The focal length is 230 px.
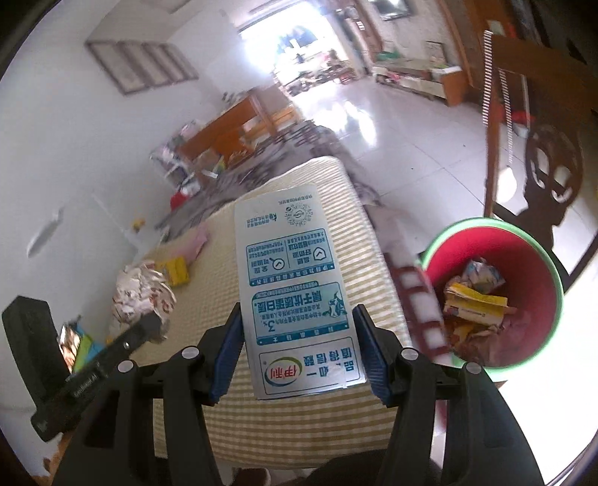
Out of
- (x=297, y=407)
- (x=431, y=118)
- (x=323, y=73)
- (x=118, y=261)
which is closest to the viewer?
(x=297, y=407)

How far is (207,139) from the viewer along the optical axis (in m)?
0.828

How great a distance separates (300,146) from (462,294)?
21.53 inches

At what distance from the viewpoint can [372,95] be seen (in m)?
2.831

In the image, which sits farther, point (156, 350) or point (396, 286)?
point (156, 350)

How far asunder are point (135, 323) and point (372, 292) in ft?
0.778

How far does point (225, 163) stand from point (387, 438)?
998mm

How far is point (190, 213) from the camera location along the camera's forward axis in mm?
775

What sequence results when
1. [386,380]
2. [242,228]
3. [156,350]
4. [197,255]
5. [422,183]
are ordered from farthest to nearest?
[422,183] → [197,255] → [156,350] → [242,228] → [386,380]

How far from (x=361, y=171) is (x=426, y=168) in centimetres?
130.4

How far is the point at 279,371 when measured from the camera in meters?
0.094

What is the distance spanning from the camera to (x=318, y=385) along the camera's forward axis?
0.090 meters

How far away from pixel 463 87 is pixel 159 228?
293.9cm

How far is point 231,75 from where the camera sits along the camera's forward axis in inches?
113.92

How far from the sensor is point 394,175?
152.1cm

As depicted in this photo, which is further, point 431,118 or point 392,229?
point 431,118

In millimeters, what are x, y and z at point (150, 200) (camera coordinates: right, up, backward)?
(-833, 244, -1097)

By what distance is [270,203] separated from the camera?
13.6cm

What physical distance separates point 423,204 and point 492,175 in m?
0.838

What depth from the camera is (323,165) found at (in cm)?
47.4

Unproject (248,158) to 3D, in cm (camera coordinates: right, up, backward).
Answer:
(-18.6, 31.1, -80.1)

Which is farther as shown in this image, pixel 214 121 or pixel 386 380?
pixel 214 121

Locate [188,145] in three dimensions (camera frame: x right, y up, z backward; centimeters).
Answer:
(-46.3, 41.3, -83.0)
